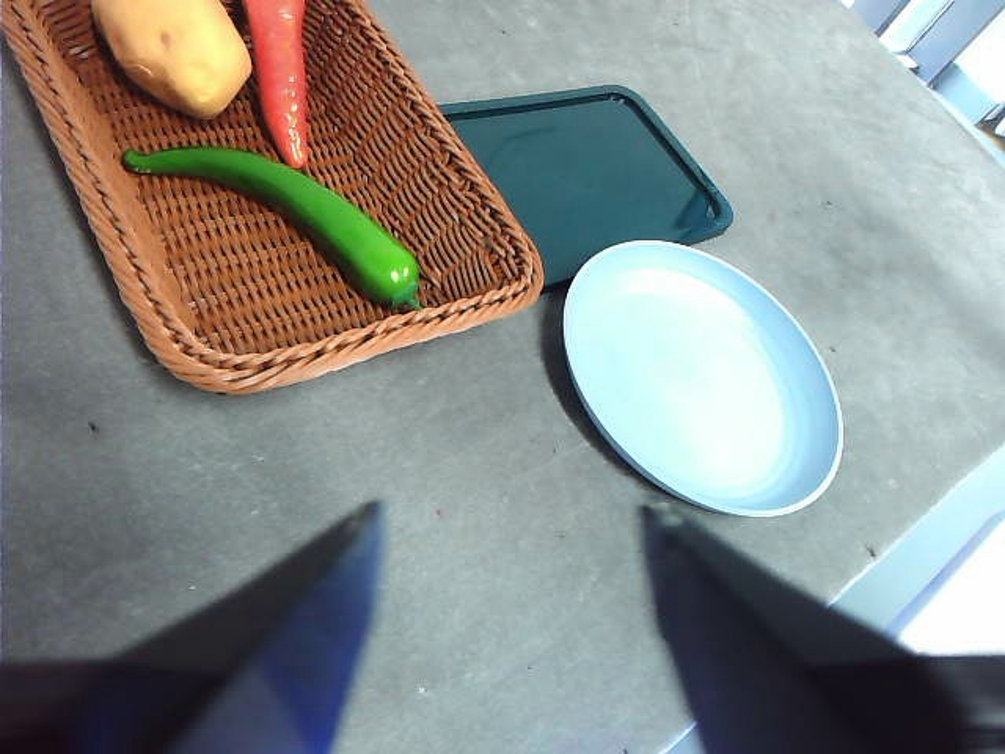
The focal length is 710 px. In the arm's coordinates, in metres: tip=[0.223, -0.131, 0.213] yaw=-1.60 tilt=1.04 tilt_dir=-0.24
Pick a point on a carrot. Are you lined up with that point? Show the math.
Carrot: pixel (278, 71)
Going straight down, the gripper lands at: (344, 732)
Error right in the picture ≈ -0.093 m
Error up in the picture ≈ 0.324 m
Picture right, in the arm's axes = (cos(yaw), sin(yaw)) = (cos(-1.60), sin(-1.60)) = (-0.029, -1.000)
Picture up, in the arm's axes = (-sin(yaw), cos(yaw)) = (1.000, -0.029)
Move = error right · picture right + error up · picture up = -0.093 · (-0.029, -1.000) + 0.324 · (1.000, -0.029) = (0.327, 0.084) m
Goal = tip + move = (0.223, -0.131) + (0.327, 0.084) = (0.550, -0.047) m
Distance to move = √(0.327² + 0.084²) = 0.338 m
Lined up (within 0.02 m)? 0.338 ≥ 0.02, so no
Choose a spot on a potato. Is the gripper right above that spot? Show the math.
Potato: pixel (173, 51)
Going straight down, the gripper lands at: (344, 732)
Error right in the picture ≈ -0.141 m
Error up in the picture ≈ 0.294 m
Picture right, in the arm's axes = (cos(yaw), sin(yaw)) = (cos(-1.60), sin(-1.60)) = (-0.029, -1.000)
Picture up, in the arm's axes = (-sin(yaw), cos(yaw)) = (1.000, -0.029)
Move = error right · picture right + error up · picture up = -0.141 · (-0.029, -1.000) + 0.294 · (1.000, -0.029) = (0.298, 0.132) m
Goal = tip + move = (0.223, -0.131) + (0.298, 0.132) = (0.521, 0.001) m
Distance to move = √(0.298² + 0.132²) = 0.326 m
Lined up (within 0.02 m)? 0.326 ≥ 0.02, so no
